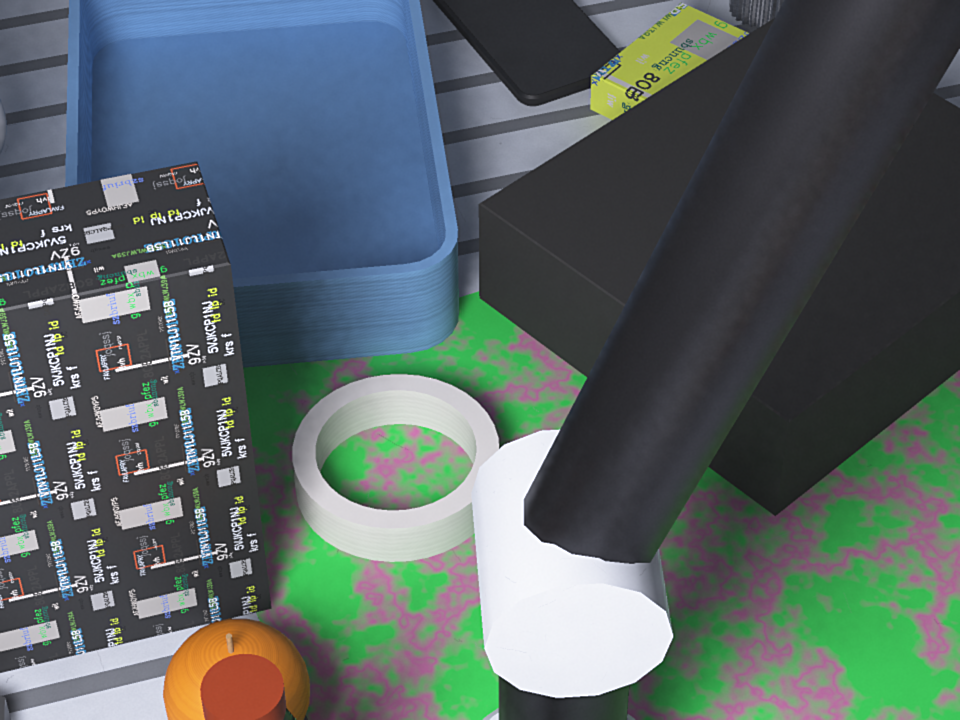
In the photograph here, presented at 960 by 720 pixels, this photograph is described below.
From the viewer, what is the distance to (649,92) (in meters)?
1.20

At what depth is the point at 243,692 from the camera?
777 millimetres

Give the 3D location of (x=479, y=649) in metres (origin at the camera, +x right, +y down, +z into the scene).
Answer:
(0.000, 0.129, 0.968)

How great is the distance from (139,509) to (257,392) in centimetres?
17.7

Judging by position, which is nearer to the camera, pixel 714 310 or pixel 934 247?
pixel 714 310

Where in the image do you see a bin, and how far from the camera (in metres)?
(285,157), 1.200 metres

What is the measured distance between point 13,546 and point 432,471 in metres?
0.22

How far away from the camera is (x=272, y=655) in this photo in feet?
2.96

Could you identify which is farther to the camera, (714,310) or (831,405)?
(831,405)

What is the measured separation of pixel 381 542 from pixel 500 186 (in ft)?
0.88

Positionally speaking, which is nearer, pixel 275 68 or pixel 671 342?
pixel 671 342

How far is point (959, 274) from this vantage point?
3.410 feet

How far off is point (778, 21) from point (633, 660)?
0.833 feet

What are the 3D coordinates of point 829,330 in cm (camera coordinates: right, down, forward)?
(16.3, -1.4, 101.3)

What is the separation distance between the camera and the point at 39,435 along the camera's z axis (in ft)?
2.83

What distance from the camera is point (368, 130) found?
121.6 cm

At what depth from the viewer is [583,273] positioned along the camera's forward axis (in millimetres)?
1041

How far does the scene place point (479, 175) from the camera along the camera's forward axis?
1.19 metres
